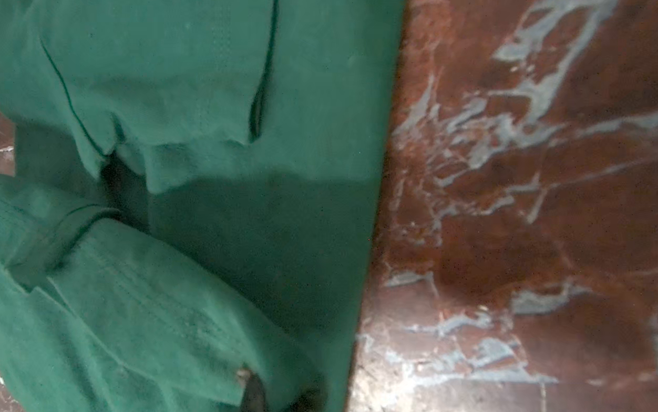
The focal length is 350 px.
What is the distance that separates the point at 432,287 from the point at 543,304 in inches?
1.12

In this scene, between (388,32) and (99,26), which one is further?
(99,26)

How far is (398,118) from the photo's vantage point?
11.8cm

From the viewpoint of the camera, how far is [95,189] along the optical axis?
16.0 centimetres

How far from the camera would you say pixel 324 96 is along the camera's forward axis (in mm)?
116

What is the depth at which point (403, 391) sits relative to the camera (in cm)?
13.1

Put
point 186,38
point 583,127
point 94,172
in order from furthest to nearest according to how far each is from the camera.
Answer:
point 94,172 > point 186,38 > point 583,127

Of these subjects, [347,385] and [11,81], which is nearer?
[347,385]

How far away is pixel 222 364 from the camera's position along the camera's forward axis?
3.96 inches

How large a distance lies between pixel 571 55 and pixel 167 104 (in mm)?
126

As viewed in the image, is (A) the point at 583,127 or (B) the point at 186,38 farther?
(B) the point at 186,38

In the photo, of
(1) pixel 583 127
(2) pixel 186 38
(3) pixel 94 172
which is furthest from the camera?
(3) pixel 94 172

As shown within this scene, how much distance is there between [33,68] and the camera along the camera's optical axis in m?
0.155

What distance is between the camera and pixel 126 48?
5.24 inches

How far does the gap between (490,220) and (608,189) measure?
27mm

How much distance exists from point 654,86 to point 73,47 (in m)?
0.201

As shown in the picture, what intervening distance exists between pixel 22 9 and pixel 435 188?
22.3 centimetres

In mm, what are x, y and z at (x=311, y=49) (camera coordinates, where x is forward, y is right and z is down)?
(114, -6, -48)

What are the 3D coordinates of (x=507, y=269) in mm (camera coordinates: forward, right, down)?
(114, 50, 17)

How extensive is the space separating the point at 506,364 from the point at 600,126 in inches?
2.62

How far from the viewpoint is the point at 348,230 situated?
124mm

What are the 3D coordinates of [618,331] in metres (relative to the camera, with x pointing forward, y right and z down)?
(0.107, 0.073, 0.030)

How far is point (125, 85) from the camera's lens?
0.136 m
